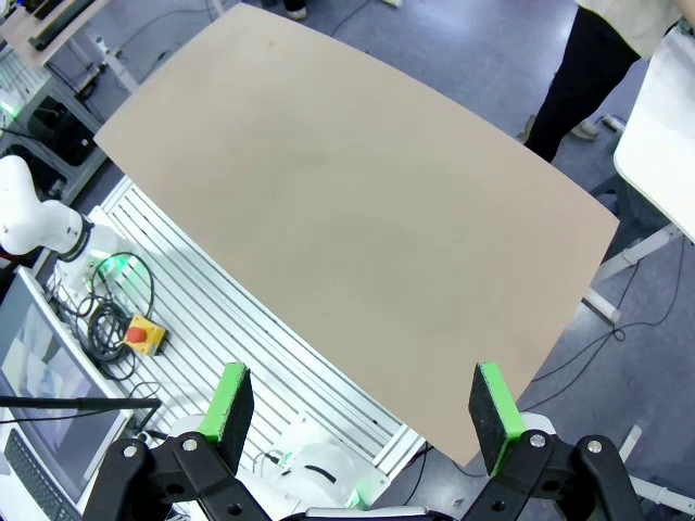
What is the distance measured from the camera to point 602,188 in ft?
4.581

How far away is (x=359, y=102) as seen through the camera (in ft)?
2.714

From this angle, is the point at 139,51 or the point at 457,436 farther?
the point at 139,51

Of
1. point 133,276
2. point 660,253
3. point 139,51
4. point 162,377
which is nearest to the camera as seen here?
point 162,377

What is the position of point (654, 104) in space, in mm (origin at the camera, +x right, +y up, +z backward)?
(841, 450, -781)

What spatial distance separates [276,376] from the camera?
2.701ft

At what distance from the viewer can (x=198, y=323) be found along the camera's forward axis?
2.858 ft

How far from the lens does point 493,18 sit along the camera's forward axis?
2.011 meters

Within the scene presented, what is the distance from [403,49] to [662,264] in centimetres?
180.3

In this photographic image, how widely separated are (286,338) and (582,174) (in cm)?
168.0

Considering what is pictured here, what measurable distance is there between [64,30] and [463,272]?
176.4 centimetres

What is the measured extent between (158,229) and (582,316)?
1641mm

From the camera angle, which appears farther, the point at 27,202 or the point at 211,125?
the point at 211,125

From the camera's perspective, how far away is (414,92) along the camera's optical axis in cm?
82.4

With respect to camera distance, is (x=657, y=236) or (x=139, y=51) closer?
(x=657, y=236)

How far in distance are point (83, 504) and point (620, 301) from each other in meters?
2.122

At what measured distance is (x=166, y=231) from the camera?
3.091 ft

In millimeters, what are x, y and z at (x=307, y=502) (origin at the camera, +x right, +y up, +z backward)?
(-60, -335, -491)

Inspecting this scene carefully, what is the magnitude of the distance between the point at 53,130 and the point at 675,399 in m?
3.437

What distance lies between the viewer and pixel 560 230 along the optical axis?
711 mm

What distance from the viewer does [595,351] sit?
145.0 centimetres

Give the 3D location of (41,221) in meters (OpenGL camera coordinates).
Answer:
(-0.649, 0.096, -0.645)

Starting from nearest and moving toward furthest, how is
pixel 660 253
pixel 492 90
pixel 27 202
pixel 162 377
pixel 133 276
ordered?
1. pixel 27 202
2. pixel 162 377
3. pixel 133 276
4. pixel 660 253
5. pixel 492 90
